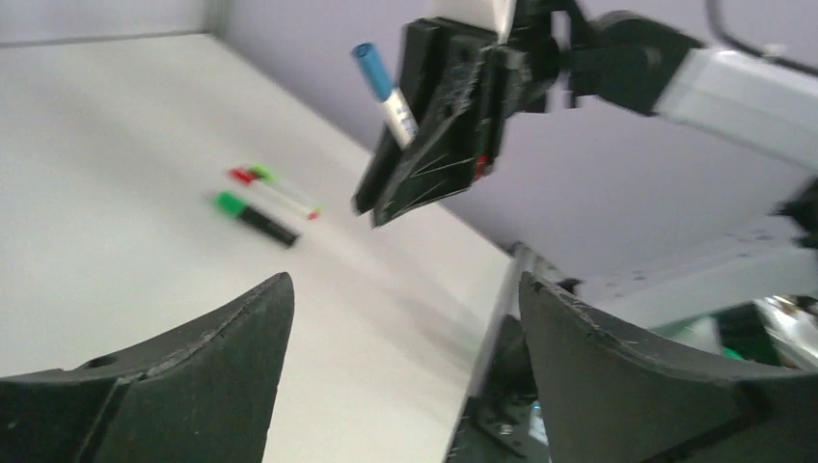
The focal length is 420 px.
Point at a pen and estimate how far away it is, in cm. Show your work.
Pixel: (233, 206)
Opposite edges: (217, 196), (295, 242)
Span in pixels = √((295 − 217)² + (242 − 196)²) = 91 px
Real span ≈ 10.5 cm
Distance = focal length × real span / span in pixels = 420 × 10.5 / 91 = 48.5 cm
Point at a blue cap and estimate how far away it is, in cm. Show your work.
Pixel: (365, 52)
Opposite edges: (360, 44), (388, 97)
Span in pixels = √((388 − 360)² + (97 − 44)²) = 60 px
Real span ≈ 3.0 cm
Distance = focal length × real span / span in pixels = 420 × 3.0 / 60 = 21.0 cm
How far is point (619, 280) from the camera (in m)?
0.425
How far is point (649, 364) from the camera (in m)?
0.071
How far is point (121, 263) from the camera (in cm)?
39.1
